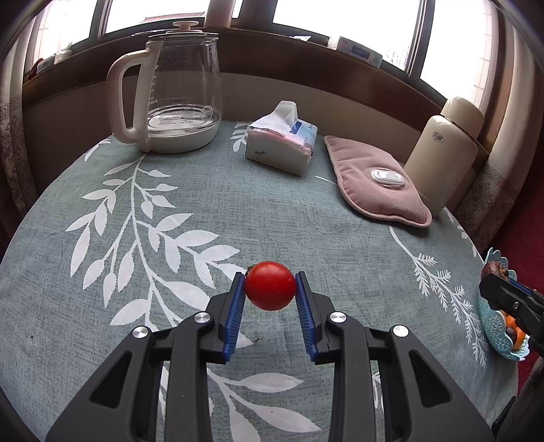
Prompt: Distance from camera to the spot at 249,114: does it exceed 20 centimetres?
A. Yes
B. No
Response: A.

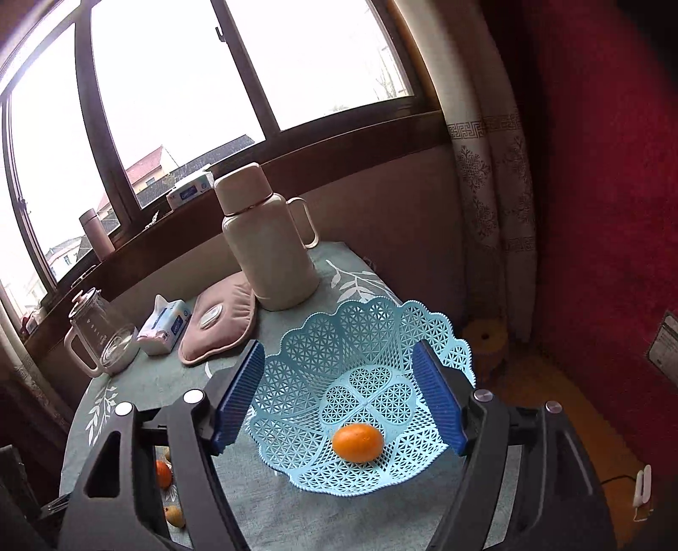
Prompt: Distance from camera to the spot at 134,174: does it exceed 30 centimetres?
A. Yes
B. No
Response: A.

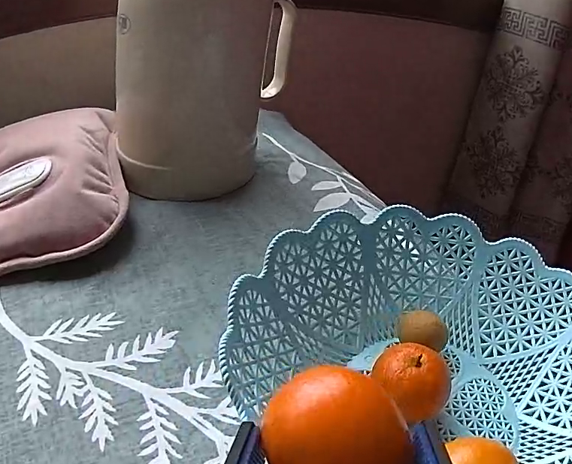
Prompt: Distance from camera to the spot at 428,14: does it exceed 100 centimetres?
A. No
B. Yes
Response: A.

